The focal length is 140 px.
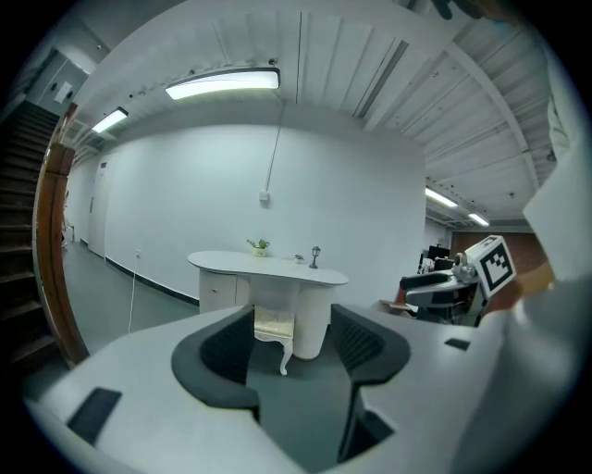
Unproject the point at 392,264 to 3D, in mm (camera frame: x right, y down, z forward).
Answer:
(1144, 327, 1435)

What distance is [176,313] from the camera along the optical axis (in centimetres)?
112.7

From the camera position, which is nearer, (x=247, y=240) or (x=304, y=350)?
(x=304, y=350)

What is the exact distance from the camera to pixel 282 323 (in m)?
0.858

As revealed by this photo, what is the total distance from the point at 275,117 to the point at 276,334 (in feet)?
7.006

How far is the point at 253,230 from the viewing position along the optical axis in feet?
4.551

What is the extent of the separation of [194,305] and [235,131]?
2.122m

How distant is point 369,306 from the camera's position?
144.0cm

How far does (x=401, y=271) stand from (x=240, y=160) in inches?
89.75

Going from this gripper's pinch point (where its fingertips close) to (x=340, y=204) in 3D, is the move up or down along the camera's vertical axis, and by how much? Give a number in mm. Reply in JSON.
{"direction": "up", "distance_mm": 393}

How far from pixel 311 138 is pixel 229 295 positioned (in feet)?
5.638

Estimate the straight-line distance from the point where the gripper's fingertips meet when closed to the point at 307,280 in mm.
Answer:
804

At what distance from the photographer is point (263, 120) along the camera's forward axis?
1.362 metres

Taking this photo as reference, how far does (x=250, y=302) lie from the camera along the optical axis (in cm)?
138.7

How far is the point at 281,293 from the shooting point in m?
1.394

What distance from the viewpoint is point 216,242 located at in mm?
1378

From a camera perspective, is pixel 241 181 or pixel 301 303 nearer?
pixel 301 303

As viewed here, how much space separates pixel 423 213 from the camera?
144.0 cm

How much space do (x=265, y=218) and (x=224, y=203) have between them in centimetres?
48.6

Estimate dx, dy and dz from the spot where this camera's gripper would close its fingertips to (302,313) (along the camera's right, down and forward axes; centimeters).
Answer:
(4.4, 53.3, 87.7)

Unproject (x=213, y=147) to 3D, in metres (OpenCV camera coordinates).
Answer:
(-0.969, -1.053, 1.353)

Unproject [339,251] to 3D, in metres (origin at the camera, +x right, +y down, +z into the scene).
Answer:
(0.455, 0.154, 1.413)

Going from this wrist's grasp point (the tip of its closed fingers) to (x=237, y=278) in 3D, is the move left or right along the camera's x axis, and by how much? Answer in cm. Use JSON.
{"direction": "left", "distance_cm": 40.3}

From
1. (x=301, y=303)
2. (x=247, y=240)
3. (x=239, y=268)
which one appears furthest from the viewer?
(x=247, y=240)

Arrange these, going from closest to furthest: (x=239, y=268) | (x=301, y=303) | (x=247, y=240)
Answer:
(x=239, y=268) → (x=301, y=303) → (x=247, y=240)

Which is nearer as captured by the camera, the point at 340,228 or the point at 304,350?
the point at 304,350

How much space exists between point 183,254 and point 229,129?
158.6cm
